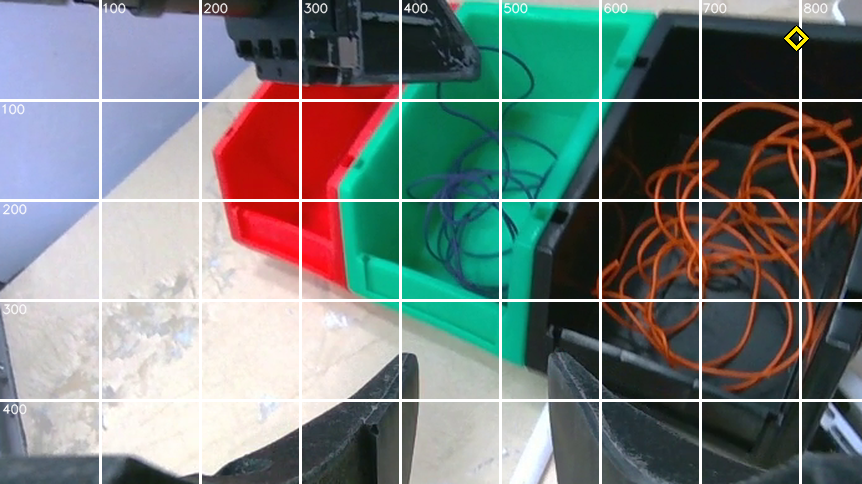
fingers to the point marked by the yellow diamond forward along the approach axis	15.4 centimetres
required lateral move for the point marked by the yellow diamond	Right
